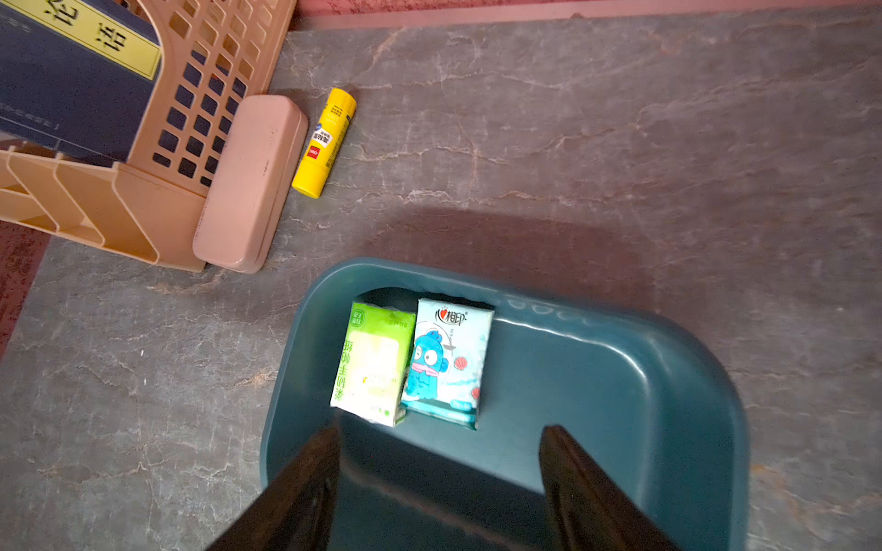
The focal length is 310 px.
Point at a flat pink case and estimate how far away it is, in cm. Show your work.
Location: (248, 182)
Opposite edges: (223, 267), (281, 95)
Size in the image = sqrt((281 - 223)^2 + (267 - 95)^2) = 182 px
Physical size: about 16.2 cm
Distance from the camera = focal length * physical size / size in the image = 310 * 16.2 / 182 = 27.6 cm
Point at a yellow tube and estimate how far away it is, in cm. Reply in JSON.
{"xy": [324, 142], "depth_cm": 28.4}
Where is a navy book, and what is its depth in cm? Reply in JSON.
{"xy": [71, 81], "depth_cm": 26.2}
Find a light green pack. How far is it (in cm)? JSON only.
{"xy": [374, 363], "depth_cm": 21.7}
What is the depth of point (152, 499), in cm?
28.8
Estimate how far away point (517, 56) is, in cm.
27.2
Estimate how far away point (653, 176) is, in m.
0.224
